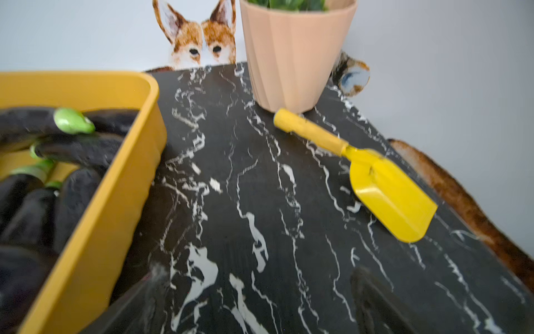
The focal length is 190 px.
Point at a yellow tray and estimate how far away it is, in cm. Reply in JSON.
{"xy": [73, 298], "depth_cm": 10.2}
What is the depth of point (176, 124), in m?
0.267
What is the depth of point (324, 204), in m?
0.195
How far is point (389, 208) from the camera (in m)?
0.174
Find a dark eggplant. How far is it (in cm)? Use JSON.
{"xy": [86, 150], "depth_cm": 18.8}
